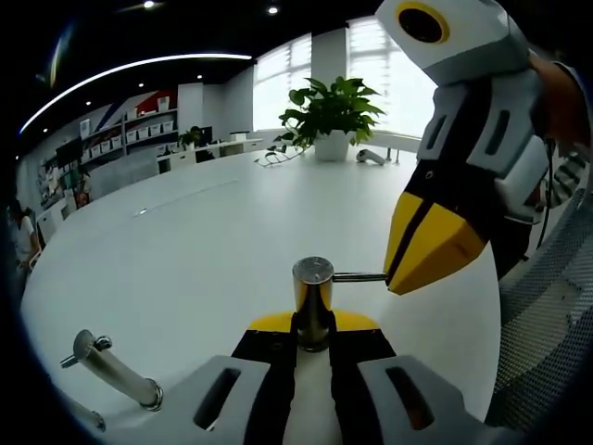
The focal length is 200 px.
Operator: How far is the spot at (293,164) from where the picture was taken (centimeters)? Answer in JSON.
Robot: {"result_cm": 68.0}
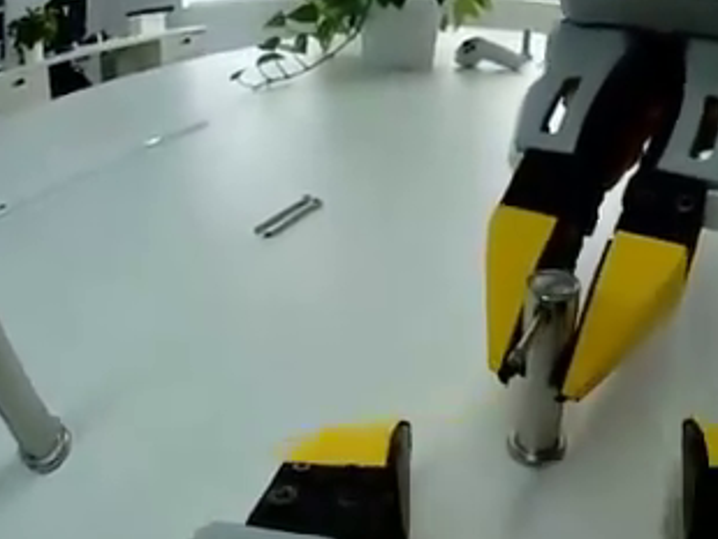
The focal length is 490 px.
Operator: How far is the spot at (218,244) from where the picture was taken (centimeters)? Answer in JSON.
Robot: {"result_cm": 27.8}
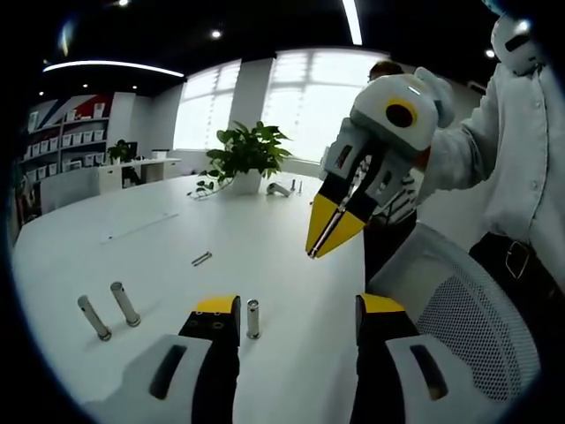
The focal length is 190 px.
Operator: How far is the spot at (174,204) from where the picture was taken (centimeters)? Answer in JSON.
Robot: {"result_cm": 60.8}
